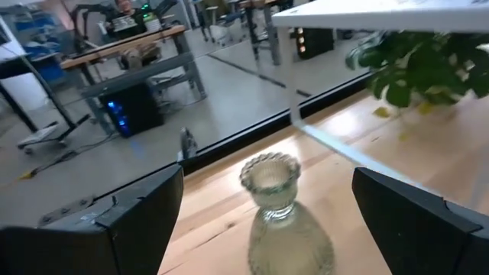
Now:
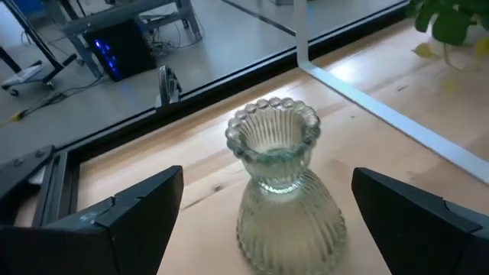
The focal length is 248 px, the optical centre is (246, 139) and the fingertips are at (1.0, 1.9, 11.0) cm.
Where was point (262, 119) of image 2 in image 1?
[263, 167]
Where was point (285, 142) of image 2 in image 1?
[279, 181]
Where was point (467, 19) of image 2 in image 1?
[408, 89]
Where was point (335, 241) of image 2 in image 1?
[324, 260]
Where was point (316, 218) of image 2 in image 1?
[307, 238]
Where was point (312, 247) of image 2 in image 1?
[308, 266]
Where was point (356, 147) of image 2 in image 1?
[340, 187]
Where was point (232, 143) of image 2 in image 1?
[244, 182]
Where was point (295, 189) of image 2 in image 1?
[290, 214]
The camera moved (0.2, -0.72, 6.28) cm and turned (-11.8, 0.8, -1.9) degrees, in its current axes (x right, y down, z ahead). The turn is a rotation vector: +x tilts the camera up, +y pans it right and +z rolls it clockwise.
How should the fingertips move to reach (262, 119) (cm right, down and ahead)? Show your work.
Match in image 1: (263, 167)
Lens distortion: small
Without the rotation = (263, 167) rotated by (11.8, -0.8, 1.9) degrees = (259, 116)
Shift in x = 259 - 262 = -3 px, too small to triangulate
Depth by eye ≈ 12.2 cm
Right of the camera = (x - centre x) * depth / focal length = (262 - 246) * 12.2 / 248 = 0.8 cm
Down from the camera = (y - centre y) * depth / focal length = (119 - 139) * 12.2 / 248 = -1.0 cm
Offset = (right, down, depth) - fingertips = (0.8, -1.0, 12.2) - (1.0, 1.9, 11.0) = (-0.2, -2.9, 1.2) cm
Is that point where the fingertips would close? no
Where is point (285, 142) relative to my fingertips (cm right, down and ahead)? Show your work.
Match in image 1: (279, 181)
Lens distortion: small
Without the rotation = (279, 181) rotated by (11.8, -0.8, 1.9) degrees = (274, 131)
Shift in x = 274 - 285 = -11 px
Pixels from centre = 274 - 246 = 28 px
Depth = (focal length * move right - pixels from centre * move ahead) / shift = (248 * 0.2 - 28 * 6.28) / (-11) = (49.6 - 175.84) / (-11) = -126.24 / (-11) = 11.5 cm
Right of the camera = (x - centre x) * depth / focal length = (285 - 246) * 11.5 / 248 = 1.8 cm
Down from the camera = (y - centre y) * depth / focal length = (142 - 139) * 11.5 / 248 = 0.1 cm
Offset = (right, down, depth) - fingertips = (1.8, 0.1, 11.5) - (1.0, 1.9, 11.0) = (0.8, -1.8, 0.5) cm
Is that point where the fingertips would close? maybe
